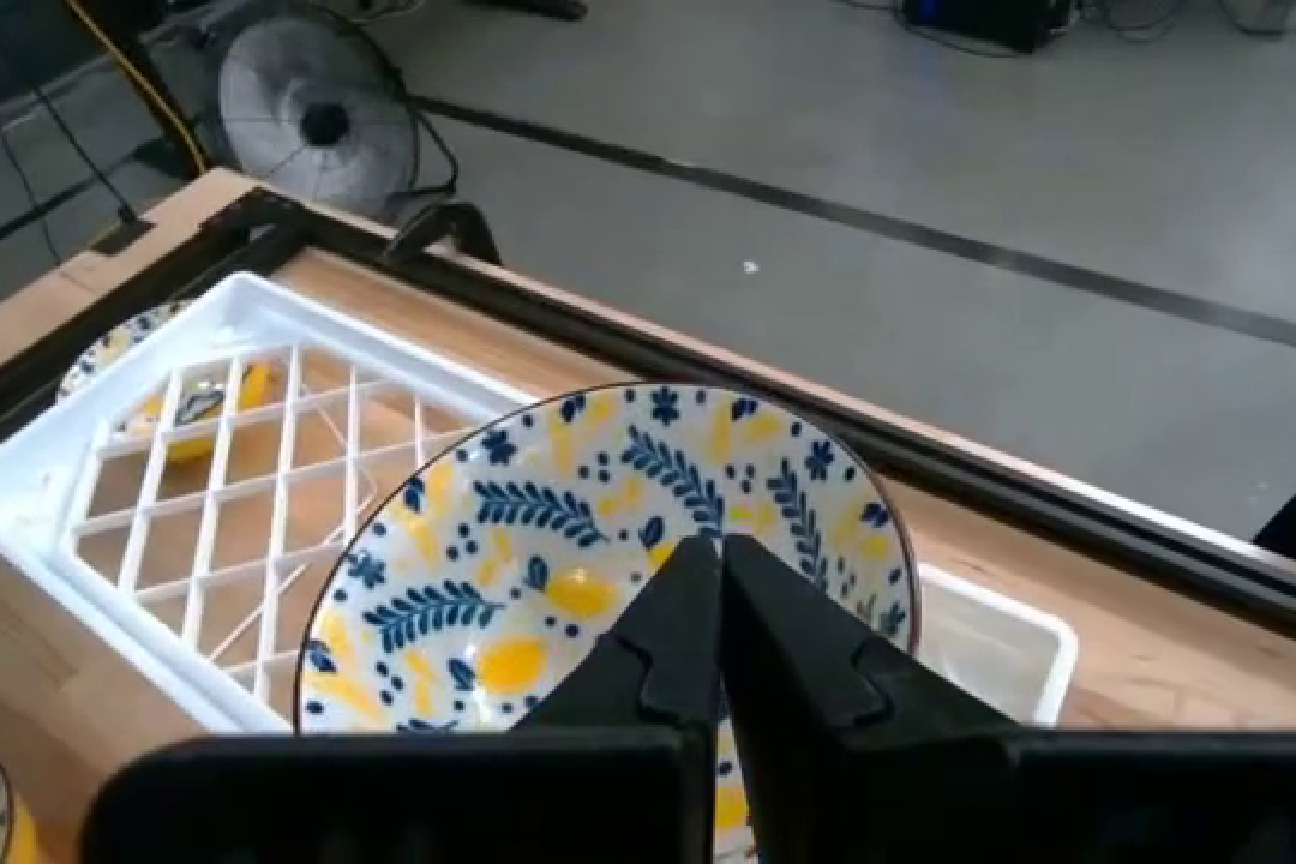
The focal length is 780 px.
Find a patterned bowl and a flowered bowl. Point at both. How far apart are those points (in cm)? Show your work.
Patterned bowl: at (500, 562), depth ~ 19.7 cm
Flowered bowl: at (200, 399), depth ~ 31.1 cm
Gap across the image ~ 15.1 cm
Depth gap = 31.1 - 19.7 = 11.4 cm
Distance = sqrt(gap across the image**2 + depth gap**2) = sqrt(15.1**2 + 11.4**2) = 18.9 cm
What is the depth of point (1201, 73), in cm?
212.9
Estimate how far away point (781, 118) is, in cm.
221.7
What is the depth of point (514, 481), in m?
0.196
